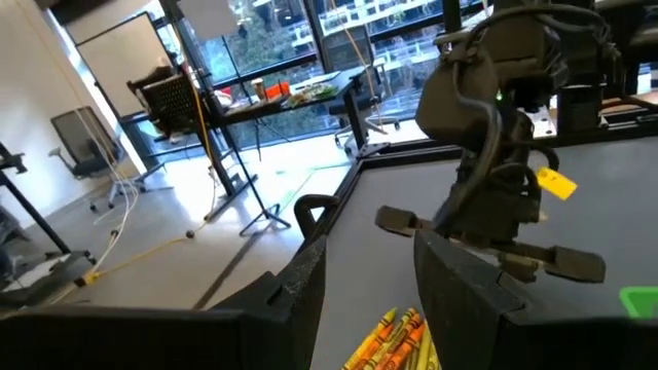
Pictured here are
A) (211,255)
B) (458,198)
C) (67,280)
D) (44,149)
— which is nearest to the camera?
(458,198)

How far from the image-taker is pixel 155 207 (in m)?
3.396

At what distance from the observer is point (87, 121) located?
3.684 metres

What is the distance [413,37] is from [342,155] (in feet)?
4.121

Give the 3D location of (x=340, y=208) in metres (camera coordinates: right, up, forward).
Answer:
(0.014, -0.032, 0.550)

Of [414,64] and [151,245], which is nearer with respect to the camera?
[151,245]

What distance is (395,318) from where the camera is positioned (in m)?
0.334

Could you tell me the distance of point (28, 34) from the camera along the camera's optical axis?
348.2cm

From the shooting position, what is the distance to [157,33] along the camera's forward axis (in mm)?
3340

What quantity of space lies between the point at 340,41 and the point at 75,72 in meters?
3.128

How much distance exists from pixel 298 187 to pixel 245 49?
64.79 inches

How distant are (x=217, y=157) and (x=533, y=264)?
2.715m

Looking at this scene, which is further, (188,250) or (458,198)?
(188,250)

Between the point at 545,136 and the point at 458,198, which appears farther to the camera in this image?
the point at 545,136

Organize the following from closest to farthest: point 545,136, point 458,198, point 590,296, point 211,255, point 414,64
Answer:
1. point 458,198
2. point 590,296
3. point 545,136
4. point 211,255
5. point 414,64

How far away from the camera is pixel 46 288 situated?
2.404m

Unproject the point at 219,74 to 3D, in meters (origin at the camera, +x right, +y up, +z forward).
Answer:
(-1.218, 1.233, 3.585)

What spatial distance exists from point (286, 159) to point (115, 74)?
2.183m

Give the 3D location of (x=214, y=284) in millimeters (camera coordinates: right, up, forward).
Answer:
(-694, -565, 1955)

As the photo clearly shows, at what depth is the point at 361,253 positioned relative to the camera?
439mm

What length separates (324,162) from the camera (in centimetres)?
313.6

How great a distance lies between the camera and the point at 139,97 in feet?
7.301

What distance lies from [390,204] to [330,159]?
2.642m
